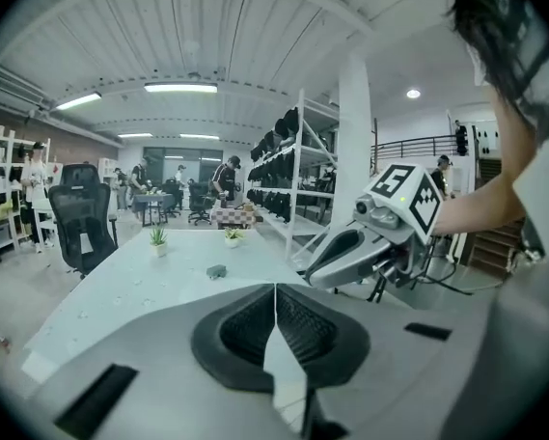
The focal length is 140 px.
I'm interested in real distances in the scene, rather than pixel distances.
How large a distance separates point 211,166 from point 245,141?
1.441 meters

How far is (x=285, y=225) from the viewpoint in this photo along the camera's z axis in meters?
1.744

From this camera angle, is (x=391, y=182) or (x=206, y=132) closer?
(x=391, y=182)

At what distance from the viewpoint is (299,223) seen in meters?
1.873

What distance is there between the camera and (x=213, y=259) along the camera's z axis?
1.592ft

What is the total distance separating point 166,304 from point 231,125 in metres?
4.834

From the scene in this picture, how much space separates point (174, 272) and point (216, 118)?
4.444 metres

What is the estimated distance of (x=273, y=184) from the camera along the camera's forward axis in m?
2.112

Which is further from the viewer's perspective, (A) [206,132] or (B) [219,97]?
(A) [206,132]

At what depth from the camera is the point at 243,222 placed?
2.233 metres

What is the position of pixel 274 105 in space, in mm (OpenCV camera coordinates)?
(11, -2623, 2775)

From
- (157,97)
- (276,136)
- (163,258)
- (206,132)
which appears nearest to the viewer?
(163,258)

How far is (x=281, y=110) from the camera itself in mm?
2969

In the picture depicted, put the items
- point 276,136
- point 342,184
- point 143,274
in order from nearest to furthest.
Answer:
1. point 143,274
2. point 342,184
3. point 276,136

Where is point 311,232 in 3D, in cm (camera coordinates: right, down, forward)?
(39.8, 13.4, 155.6)

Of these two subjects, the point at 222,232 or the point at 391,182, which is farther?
the point at 222,232

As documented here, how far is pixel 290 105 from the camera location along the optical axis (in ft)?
7.985

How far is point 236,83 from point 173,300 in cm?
323.1

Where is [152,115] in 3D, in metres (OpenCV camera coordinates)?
(-3.360, -2.840, 2.685)

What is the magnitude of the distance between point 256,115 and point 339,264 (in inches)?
166.31

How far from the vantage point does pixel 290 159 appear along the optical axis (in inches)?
50.60

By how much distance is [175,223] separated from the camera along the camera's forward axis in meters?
3.275

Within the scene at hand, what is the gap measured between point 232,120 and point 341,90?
11.112ft
